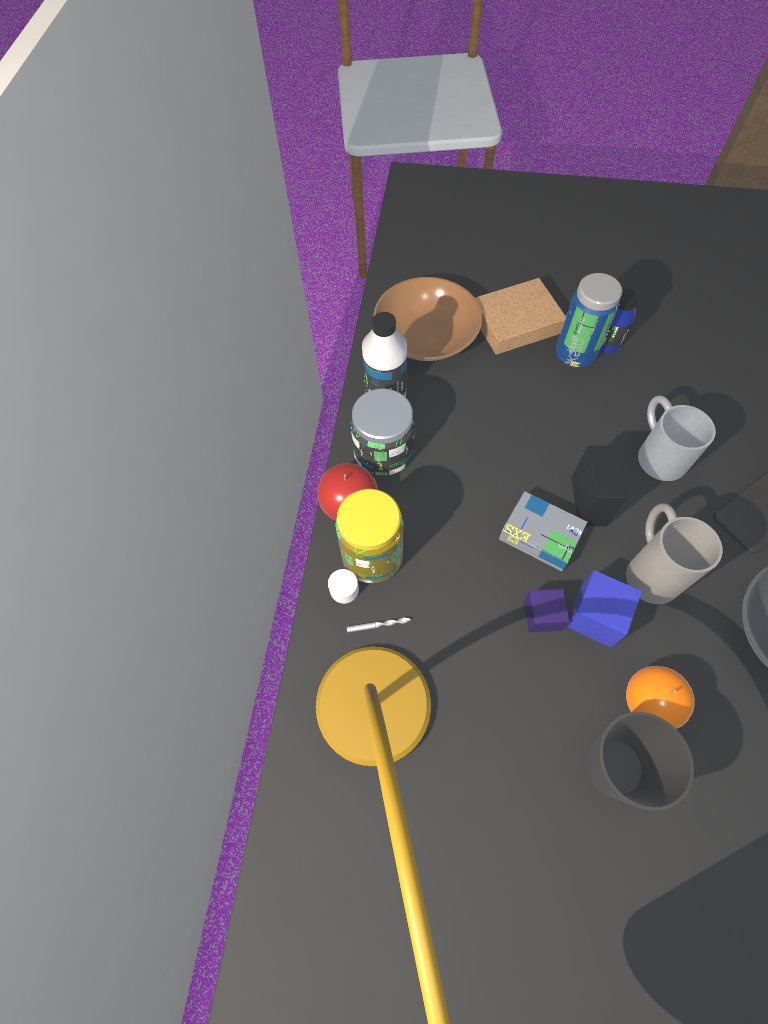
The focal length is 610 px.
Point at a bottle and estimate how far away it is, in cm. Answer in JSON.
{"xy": [385, 355], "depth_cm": 79.5}
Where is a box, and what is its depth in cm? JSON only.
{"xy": [543, 531], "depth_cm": 77.1}
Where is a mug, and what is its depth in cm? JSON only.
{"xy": [681, 430], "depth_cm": 82.9}
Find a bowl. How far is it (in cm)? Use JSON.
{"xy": [432, 316], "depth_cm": 96.5}
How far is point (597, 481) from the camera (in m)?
0.741
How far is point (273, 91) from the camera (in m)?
2.571
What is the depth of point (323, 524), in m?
0.813
